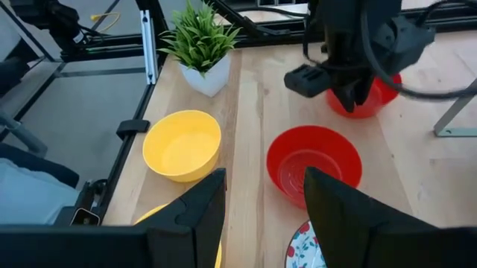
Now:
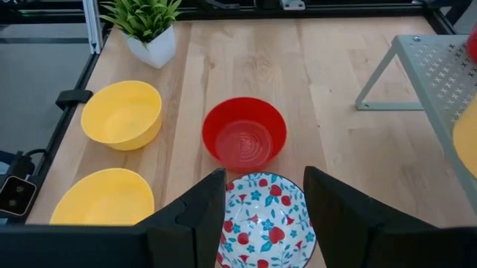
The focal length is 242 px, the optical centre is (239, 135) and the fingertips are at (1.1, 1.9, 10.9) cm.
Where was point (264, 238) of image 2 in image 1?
out of view
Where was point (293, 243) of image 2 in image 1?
out of view
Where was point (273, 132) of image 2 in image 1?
[342, 163]
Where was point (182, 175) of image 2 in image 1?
[245, 210]
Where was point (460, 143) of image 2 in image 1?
out of view
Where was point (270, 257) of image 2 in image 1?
out of view
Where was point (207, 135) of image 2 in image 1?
[271, 166]
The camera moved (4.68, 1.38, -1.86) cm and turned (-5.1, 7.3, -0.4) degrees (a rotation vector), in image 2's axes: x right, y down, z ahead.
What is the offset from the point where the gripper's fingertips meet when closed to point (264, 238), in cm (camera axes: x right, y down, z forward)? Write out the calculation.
Same point in image 1: out of view, so can't triangulate
Depth ≈ 29.7 cm
Right of the camera = (x − centre x) × depth ÷ focal length = (264 − 239) × 29.7 ÷ 242 = 3.1 cm
Down from the camera = (y − centre y) × depth ÷ focal length = (238 − 135) × 29.7 ÷ 242 = 12.6 cm
Offset = (right, down, depth) − fingertips = (3.1, 12.6, 29.7) − (1.1, 1.9, 10.9) = (2.0, 10.7, 18.8) cm
Between the fingers? no
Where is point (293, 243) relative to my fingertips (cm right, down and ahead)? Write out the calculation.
Same point in image 1: out of view, so can't triangulate
Depth ≈ 28.2 cm
Right of the camera = (x − centre x) × depth ÷ focal length = (293 − 239) × 28.2 ÷ 242 = 6.3 cm
Down from the camera = (y − centre y) × depth ÷ focal length = (243 − 135) × 28.2 ÷ 242 = 12.6 cm
Offset = (right, down, depth) − fingertips = (6.3, 12.6, 28.2) − (1.1, 1.9, 10.9) = (5.2, 10.7, 17.3) cm
Between the fingers? no
